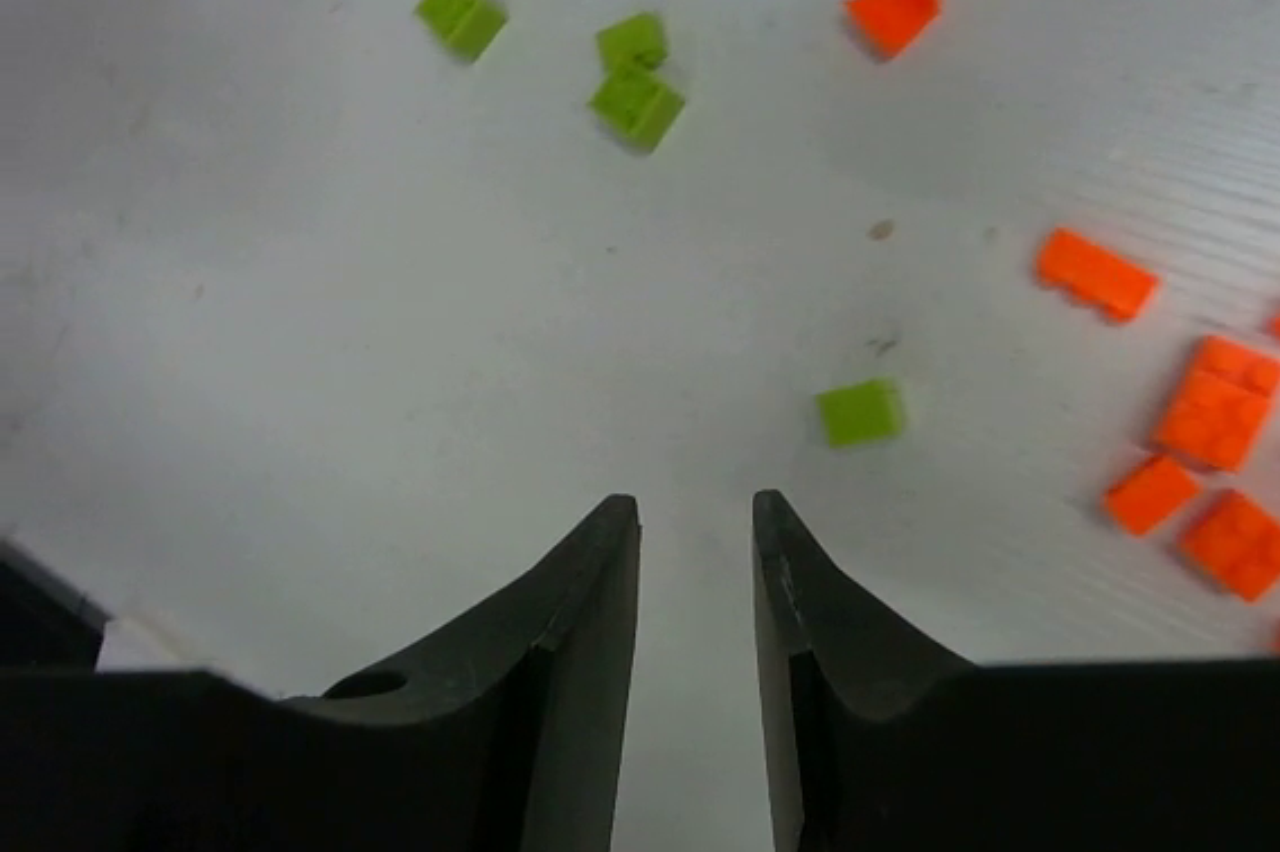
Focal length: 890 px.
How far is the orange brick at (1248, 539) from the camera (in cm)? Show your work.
Actual size ≈ 1.6 cm
Edges: (1215, 578), (1268, 516)
Size in the image = sqrt((1268 - 1215)^2 + (578 - 516)^2) = 82 px
Depth = focal length * actual size / size in the image = 890 * 1.6 / 82 = 17.4 cm
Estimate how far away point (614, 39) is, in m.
0.224
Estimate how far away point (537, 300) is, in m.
0.241
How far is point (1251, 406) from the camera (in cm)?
17.1
